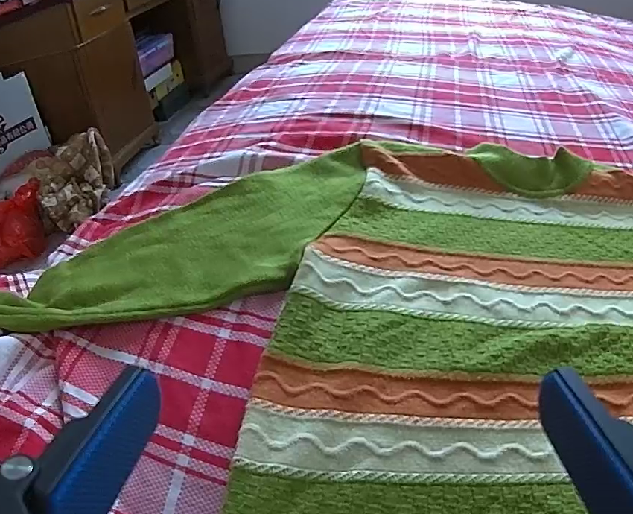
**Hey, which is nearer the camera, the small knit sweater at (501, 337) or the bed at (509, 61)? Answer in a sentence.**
Weighing the small knit sweater at (501, 337) against the bed at (509, 61) for camera distance, the nearer is the small knit sweater.

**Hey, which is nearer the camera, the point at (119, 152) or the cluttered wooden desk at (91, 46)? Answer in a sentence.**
Weighing the point at (119, 152) against the cluttered wooden desk at (91, 46) for camera distance, the nearer is the cluttered wooden desk at (91, 46).

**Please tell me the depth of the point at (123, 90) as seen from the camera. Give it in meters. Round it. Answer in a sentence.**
Seen from the camera, the point at (123, 90) lies at a depth of 1.55 meters.

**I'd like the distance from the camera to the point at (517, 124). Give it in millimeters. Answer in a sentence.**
From the lens, the point at (517, 124) is about 524 millimeters away.

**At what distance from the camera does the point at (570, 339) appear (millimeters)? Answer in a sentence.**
The point at (570, 339) sits 271 millimeters from the camera.

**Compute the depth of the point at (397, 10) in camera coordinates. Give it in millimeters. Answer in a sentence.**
The depth of the point at (397, 10) is 1048 millimeters.

